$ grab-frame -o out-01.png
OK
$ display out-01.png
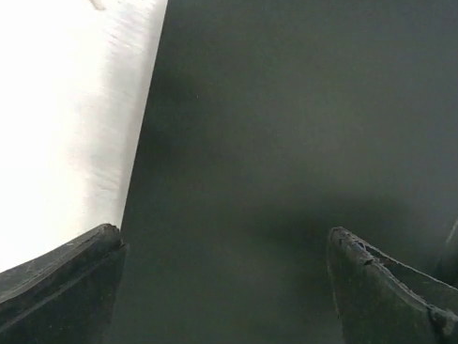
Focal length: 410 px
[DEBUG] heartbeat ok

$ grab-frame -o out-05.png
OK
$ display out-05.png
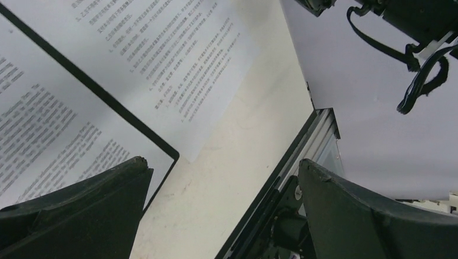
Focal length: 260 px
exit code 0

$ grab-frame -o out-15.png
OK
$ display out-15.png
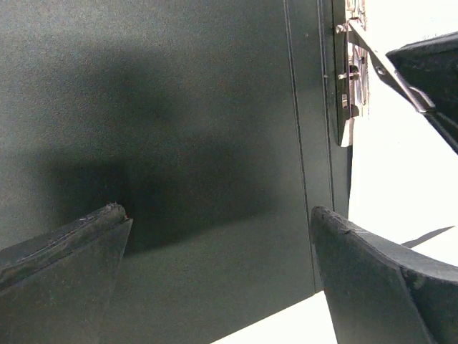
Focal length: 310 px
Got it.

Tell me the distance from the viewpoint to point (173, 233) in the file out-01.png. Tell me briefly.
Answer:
Looks like 0.222 m.
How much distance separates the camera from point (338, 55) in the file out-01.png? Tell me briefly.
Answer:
0.212 m from the camera.
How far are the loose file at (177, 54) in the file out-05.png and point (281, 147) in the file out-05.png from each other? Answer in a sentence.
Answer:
I'd say 0.257 m.
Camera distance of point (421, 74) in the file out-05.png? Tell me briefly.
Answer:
About 0.205 m from the camera.
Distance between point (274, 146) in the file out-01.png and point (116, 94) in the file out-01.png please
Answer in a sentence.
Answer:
The distance is about 0.086 m.
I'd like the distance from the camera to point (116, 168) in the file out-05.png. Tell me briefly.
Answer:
Approximately 0.119 m.
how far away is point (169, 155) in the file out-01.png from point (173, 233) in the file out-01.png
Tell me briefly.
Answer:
0.045 m
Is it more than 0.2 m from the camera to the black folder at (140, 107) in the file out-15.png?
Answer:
no
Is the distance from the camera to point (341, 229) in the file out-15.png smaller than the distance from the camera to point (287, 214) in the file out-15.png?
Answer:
yes
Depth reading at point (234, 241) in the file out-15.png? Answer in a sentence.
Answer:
The depth is 0.182 m.
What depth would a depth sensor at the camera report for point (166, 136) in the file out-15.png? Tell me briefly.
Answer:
Somewhere near 0.149 m.
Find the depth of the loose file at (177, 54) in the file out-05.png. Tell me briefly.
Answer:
Roughly 0.299 m from the viewpoint.
